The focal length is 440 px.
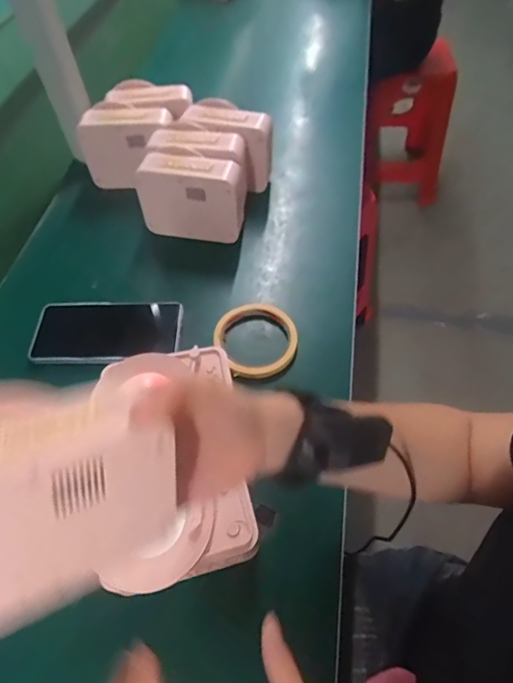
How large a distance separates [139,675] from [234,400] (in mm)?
148

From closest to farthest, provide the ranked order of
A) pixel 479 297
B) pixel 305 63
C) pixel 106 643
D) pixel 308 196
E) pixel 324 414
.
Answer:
pixel 324 414, pixel 106 643, pixel 308 196, pixel 305 63, pixel 479 297

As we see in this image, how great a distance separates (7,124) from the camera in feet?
2.364

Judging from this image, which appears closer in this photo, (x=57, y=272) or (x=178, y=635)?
(x=178, y=635)

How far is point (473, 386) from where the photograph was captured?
1.436 m

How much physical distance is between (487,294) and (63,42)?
4.823 ft

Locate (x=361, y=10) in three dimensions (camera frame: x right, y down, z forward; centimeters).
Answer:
(25.1, -79.5, 104.5)

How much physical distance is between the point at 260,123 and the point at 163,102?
142 millimetres

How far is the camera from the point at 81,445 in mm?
205

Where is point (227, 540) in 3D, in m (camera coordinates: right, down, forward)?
(-0.023, 0.157, 0.345)

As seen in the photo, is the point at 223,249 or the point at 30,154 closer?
the point at 223,249

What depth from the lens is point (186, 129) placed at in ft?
1.884

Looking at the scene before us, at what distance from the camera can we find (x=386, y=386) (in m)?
1.504

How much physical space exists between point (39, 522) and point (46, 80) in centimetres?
59.8

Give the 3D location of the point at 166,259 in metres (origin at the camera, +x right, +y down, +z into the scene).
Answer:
(-0.118, -0.107, 0.570)

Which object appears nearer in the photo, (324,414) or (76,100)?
(324,414)

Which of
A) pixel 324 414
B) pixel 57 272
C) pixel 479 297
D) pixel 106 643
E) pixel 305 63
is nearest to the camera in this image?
pixel 324 414

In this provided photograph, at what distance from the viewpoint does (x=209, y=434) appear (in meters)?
0.269

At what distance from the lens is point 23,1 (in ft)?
1.661

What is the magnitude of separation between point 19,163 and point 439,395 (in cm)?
136.0

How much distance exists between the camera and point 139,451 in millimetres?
218

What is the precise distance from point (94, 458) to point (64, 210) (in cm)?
50.8

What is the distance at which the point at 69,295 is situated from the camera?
1.813ft
